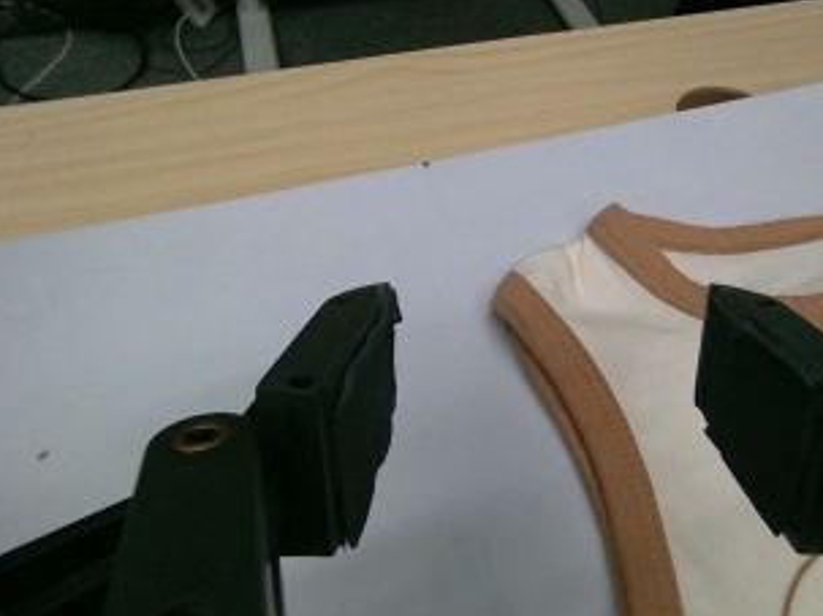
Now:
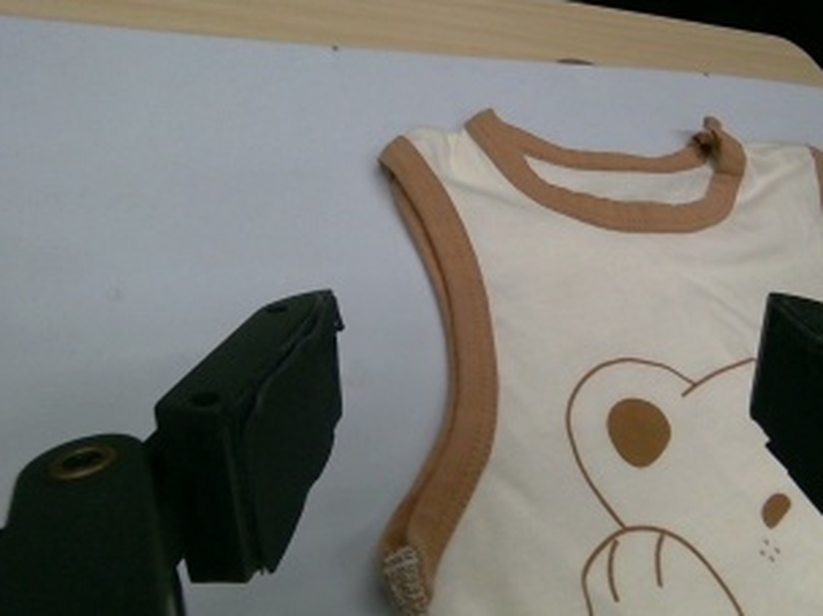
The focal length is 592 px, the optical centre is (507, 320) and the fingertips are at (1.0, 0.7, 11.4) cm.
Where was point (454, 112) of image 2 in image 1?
[571, 215]
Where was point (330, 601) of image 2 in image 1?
out of view
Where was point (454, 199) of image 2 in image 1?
[588, 345]
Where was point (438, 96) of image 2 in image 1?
[549, 198]
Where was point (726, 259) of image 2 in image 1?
out of view
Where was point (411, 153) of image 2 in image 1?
[527, 294]
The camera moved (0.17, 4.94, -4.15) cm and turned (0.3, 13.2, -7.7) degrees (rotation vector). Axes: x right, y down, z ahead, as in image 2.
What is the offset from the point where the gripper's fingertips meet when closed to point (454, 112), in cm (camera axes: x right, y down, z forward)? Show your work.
Match in image 1: (571, 215)
Lens distortion: small
Corrected for the turn = (571, 215) rotated by (-0.3, -13.2, 7.7) degrees = (448, 219)
Parallax in y = 219 − 112 = 107 px
Pixels from centre = 219 − 320 = -101 px
Depth = (focal length × move down − pixels from centre × move ahead) / parallax = (592 × 4.94 − (-101) × (-4.15)) / 107 = (2924.48 − 419.15) / 107 = 2505.33 / 107 = 23.4 cm
Right of the camera = (x − centre x) × depth / focal length = (454 − 507) × 23.4 / 592 = -2.1 cm
Down from the camera = (y − centre y) × depth / focal length = (112 − 320) × 23.4 / 592 = -8.2 cm
Offset = (right, down, depth) − fingertips = (-2.1, -8.2, 23.4) − (1.0, 0.7, 11.4) = (-3.1, -8.9, 12.0) cm
Between the fingers? no
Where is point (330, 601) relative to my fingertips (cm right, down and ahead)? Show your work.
Match in image 1: out of view, so can't triangulate
Estimated depth ≈ 13.1 cm
Right of the camera = (x − centre x) × depth / focal length = (330 − 507) × 13.1 / 592 = -3.9 cm
Down from the camera = (y − centre y) × depth / focal length = (601 − 320) × 13.1 / 592 = 6.2 cm
Offset = (right, down, depth) − fingertips = (-3.9, 6.2, 13.1) − (1.0, 0.7, 11.4) = (-4.9, 5.5, 1.7) cm
Between the fingers? no
